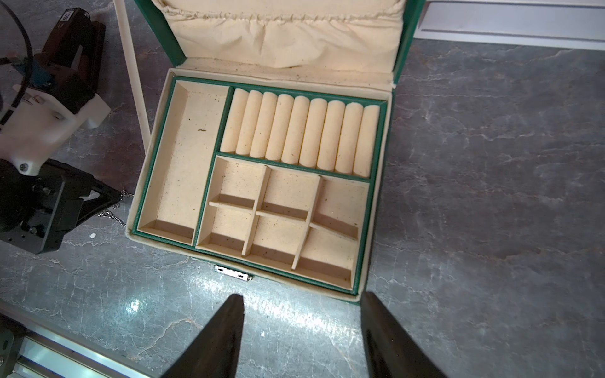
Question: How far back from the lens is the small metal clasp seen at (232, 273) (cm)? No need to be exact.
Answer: 19 cm

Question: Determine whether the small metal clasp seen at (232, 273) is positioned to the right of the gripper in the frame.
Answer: no

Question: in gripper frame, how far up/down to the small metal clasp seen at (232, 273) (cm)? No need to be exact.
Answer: 6 cm down

